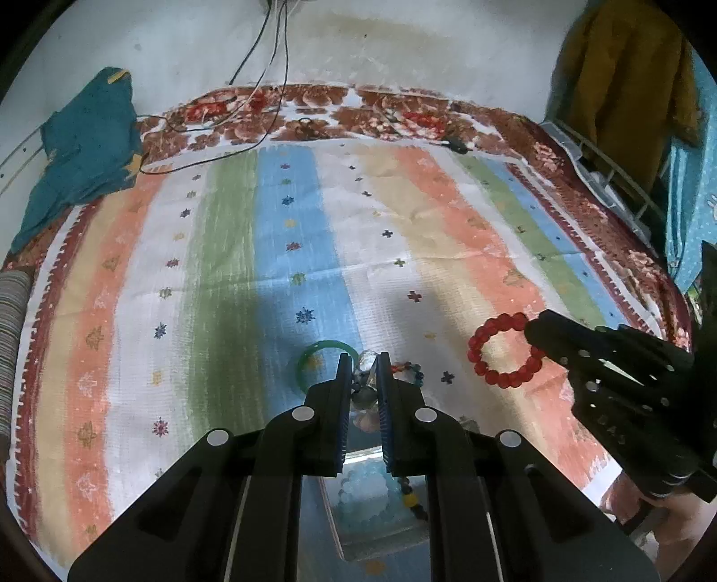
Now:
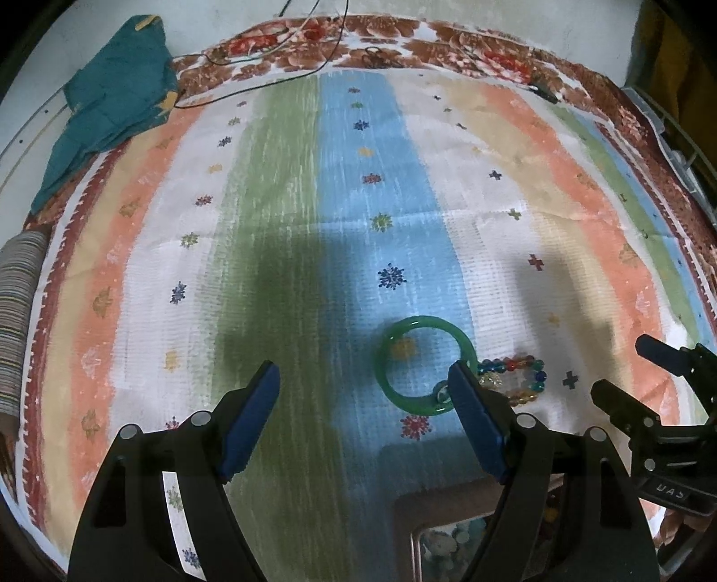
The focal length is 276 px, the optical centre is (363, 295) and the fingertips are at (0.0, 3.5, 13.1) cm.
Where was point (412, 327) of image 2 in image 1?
[318, 348]
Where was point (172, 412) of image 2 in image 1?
[158, 414]
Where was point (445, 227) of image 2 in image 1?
[343, 278]
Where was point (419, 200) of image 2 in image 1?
[326, 260]
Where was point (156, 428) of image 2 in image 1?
[145, 429]
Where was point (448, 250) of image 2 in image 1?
[345, 295]
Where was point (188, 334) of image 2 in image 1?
[170, 358]
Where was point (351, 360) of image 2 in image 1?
[280, 371]
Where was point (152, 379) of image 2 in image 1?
[141, 393]
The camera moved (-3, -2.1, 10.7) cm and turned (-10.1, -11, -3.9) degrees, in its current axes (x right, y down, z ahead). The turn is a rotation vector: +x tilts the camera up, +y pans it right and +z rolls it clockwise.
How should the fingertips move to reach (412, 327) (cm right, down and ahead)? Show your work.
Match in image 1: (318, 348)
Lens distortion: too large to triangulate
Estimated depth ≈ 20.6 cm
Right of the camera = (x − centre x) × depth ÷ focal length = (412 − 363) × 20.6 ÷ 276 = 3.7 cm
Down from the camera = (y − centre y) × depth ÷ focal length = (327 − 295) × 20.6 ÷ 276 = 2.4 cm
Offset = (right, down, depth) − fingertips = (3.7, 2.4, 20.6) − (0.0, 3.5, 13.1) = (3.7, -1.1, 7.5) cm
Would closing now pinch that exact spot? no
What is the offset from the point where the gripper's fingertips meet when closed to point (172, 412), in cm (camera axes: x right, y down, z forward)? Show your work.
Match in image 1: (158, 414)
Lens distortion: too large to triangulate
Estimated depth ≈ 16.4 cm
Right of the camera ≈ -15.0 cm
Down from the camera ≈ 9.2 cm
Offset = (right, down, depth) − fingertips = (-15.0, 9.2, 16.4) − (0.0, 3.5, 13.1) = (-15.0, 5.7, 3.3) cm
Would closing now pinch that exact spot? no
